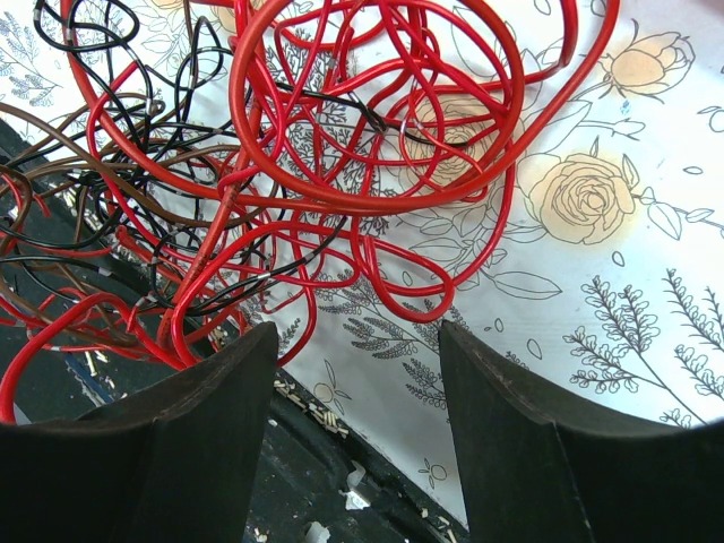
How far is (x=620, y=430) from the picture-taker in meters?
0.062

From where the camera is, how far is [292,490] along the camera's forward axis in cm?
19.3

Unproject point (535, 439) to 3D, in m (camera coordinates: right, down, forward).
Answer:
(0.027, 0.025, 0.069)

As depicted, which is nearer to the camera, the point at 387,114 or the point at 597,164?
the point at 597,164

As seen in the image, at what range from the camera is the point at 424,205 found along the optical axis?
119 mm

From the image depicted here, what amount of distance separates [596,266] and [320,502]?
5.65 inches

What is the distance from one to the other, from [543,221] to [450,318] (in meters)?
0.043

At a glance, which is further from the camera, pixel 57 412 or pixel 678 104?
pixel 57 412

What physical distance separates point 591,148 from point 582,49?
0.029 m

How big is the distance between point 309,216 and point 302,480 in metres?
0.113

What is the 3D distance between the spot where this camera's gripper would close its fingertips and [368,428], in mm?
44

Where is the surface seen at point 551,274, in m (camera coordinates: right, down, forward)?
(0.059, -0.001, 0.138)

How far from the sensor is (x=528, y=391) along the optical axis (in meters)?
0.087

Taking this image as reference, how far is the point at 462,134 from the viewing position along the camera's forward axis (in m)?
0.144

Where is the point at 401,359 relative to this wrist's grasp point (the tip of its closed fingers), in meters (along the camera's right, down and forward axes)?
(0.015, 0.011, 0.012)

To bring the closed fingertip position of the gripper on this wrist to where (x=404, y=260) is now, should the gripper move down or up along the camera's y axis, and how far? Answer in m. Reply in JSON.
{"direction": "up", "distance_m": 0.025}

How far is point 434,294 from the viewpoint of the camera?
0.139m

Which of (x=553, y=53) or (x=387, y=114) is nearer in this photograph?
(x=553, y=53)

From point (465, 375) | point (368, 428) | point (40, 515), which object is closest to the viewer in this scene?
point (40, 515)

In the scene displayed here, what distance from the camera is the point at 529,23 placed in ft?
0.433

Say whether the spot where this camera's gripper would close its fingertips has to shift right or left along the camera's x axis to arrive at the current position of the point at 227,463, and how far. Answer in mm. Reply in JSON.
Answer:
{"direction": "left", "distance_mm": 28}

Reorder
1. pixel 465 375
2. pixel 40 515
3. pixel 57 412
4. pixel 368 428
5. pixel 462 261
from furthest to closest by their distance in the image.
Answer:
pixel 57 412, pixel 368 428, pixel 462 261, pixel 465 375, pixel 40 515

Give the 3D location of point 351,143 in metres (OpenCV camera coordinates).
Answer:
(-0.004, -0.047, 0.156)

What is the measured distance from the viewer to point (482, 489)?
0.326ft

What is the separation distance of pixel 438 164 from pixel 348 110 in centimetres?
3.9

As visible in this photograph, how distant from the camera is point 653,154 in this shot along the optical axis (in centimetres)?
12.4

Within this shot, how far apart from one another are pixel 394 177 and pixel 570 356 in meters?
0.082
